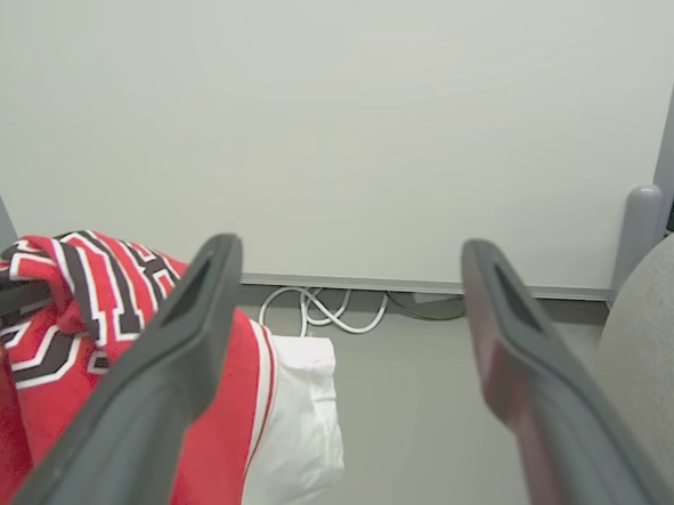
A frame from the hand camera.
Q: Is the spot at pixel 459,489 farther from the camera than the spot at pixel 373,161, or is it the other way around? Answer in a sentence.
A: That's the spot at pixel 373,161.
Q: Please tell me the depth of the spot at pixel 539,278 as seen from the camera. Use cm. Answer in a sentence.
A: Its depth is about 76.9 cm.
Q: What depth does the camera see the spot at pixel 646,249 at in cm? Answer in a sentence.
A: The depth is 71.0 cm.
Q: Is the spot at pixel 357,373 less than 200 cm from the camera? (yes/no)
A: yes
Q: Camera distance of the spot at pixel 659,294 in cm? Tell me briefly.
A: Roughly 39.7 cm from the viewpoint.
Q: How much distance separates the camera from the spot at pixel 348,262 in cm? Answer in a sentence.
A: The camera is 82.0 cm from the spot at pixel 348,262.
Q: Give the 3D distance separating the spot at pixel 348,262 and the spot at pixel 646,249. Use cm. Answer in a sentence.
A: I'd say 40.2 cm.
